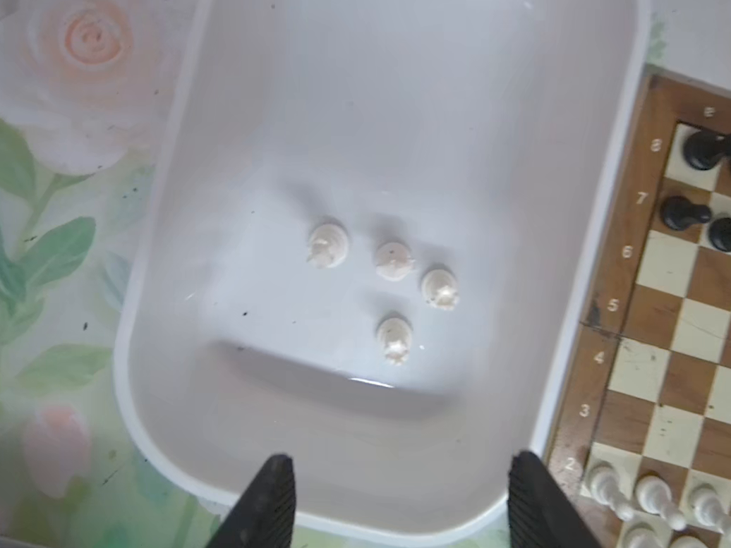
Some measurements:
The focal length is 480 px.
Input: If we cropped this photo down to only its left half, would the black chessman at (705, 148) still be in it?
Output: no
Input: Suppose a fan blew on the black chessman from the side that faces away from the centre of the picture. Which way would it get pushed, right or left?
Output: left
